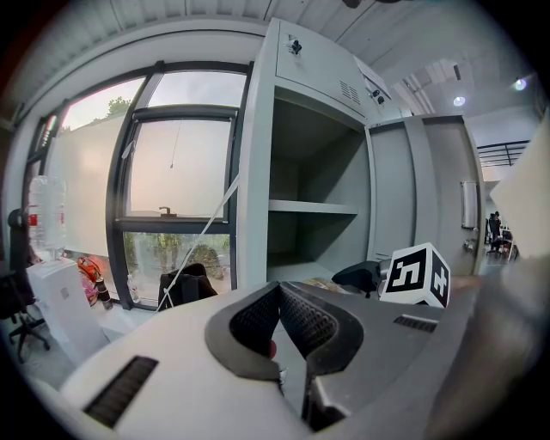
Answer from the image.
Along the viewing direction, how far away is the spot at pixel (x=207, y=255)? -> 0.966 metres
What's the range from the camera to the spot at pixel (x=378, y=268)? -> 0.163 metres
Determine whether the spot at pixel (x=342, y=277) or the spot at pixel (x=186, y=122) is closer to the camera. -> The spot at pixel (x=342, y=277)
